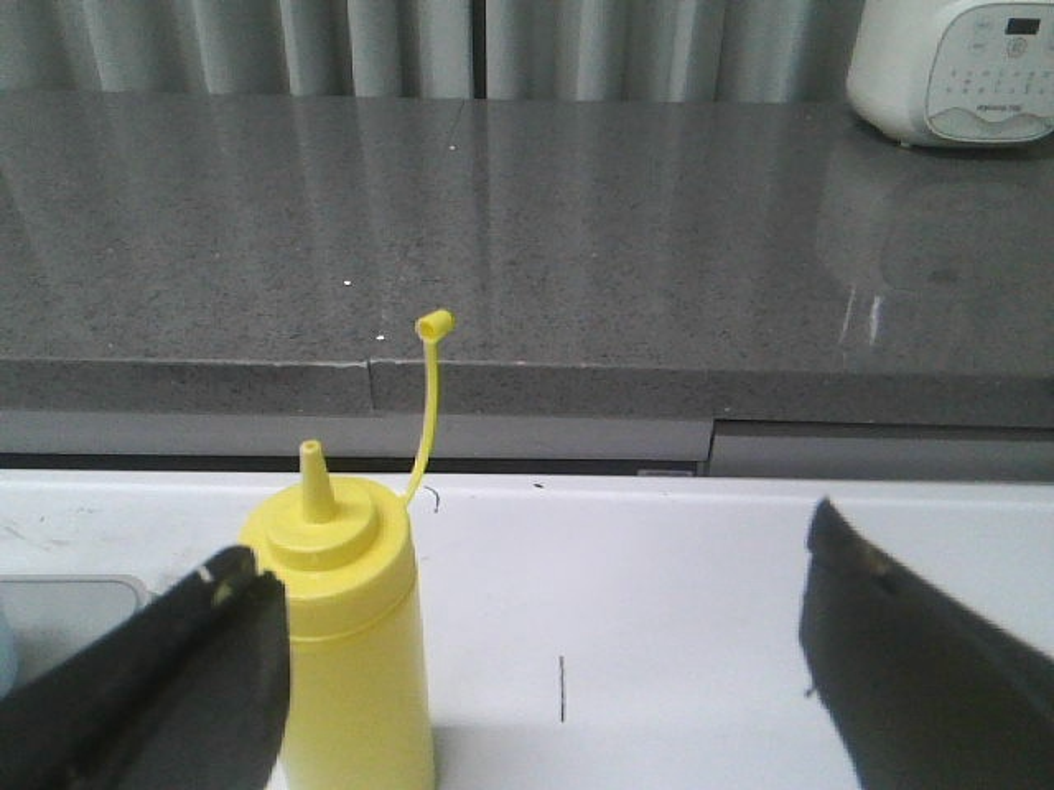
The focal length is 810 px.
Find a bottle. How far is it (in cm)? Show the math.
Pixel: (331, 535)
Edge pixels: (249, 545), (413, 552)
Apparent size = sqrt((413 - 249)^2 + (552 - 545)^2) = 164 px
Real size ≈ 5.5 cm
Depth = focal length * real size / apparent size = 810 * 5.5 / 164 = 27.2 cm
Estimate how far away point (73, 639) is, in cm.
39.9
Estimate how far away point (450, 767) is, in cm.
38.3
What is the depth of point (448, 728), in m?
0.401
